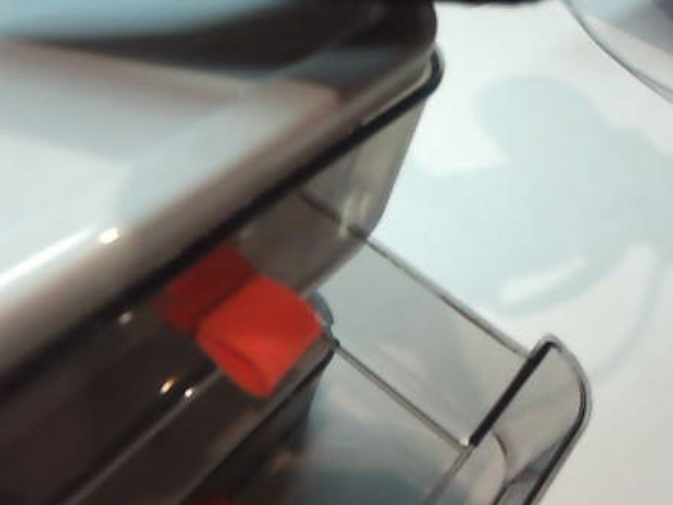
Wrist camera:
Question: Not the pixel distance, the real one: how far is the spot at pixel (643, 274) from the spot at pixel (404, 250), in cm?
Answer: around 11.1 cm

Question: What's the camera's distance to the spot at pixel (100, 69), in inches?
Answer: around 3.7 in

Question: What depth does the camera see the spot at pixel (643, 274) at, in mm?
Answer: around 321 mm

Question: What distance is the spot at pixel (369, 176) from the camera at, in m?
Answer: around 0.135 m

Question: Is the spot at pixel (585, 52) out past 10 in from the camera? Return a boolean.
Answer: true

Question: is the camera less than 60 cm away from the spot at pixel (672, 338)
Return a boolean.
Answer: true

